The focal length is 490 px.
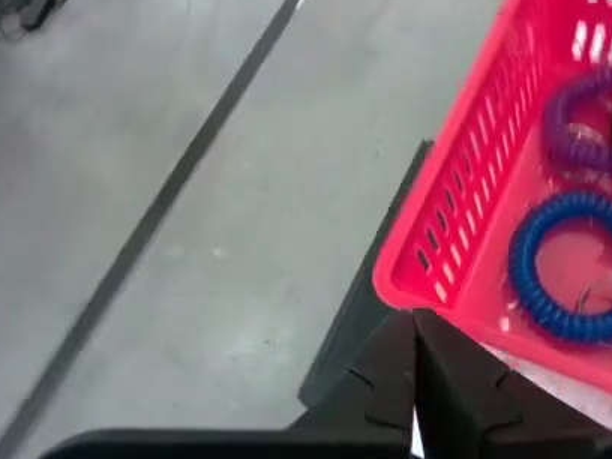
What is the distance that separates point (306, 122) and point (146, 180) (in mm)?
563

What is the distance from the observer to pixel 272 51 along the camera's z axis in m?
1.735

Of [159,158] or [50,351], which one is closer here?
[50,351]

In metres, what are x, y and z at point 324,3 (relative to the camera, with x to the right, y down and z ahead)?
(0.071, -0.808, 1.760)

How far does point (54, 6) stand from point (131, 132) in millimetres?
998

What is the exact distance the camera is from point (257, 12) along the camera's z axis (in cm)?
186.4

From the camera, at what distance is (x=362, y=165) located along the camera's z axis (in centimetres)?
138.7

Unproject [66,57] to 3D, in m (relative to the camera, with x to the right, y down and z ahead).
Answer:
(-0.965, -0.699, 2.127)

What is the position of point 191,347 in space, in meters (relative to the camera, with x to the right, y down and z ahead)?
(-0.298, 0.311, 1.319)

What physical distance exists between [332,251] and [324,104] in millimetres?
517

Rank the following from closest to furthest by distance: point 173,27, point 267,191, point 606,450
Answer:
point 606,450 → point 267,191 → point 173,27

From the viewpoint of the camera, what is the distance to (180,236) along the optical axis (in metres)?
1.505

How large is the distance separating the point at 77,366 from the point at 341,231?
82.9cm

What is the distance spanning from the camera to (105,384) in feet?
4.479

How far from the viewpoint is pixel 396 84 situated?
148.1 cm

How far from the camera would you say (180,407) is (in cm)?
125.2

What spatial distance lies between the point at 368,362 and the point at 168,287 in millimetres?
1423

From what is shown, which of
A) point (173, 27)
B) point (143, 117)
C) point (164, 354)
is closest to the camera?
point (164, 354)

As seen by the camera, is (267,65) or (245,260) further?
(267,65)

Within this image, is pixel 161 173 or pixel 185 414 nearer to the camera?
pixel 185 414

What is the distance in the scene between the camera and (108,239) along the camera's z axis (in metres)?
1.600

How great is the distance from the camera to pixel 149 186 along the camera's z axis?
64.82 inches

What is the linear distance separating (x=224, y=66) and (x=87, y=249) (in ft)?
2.535
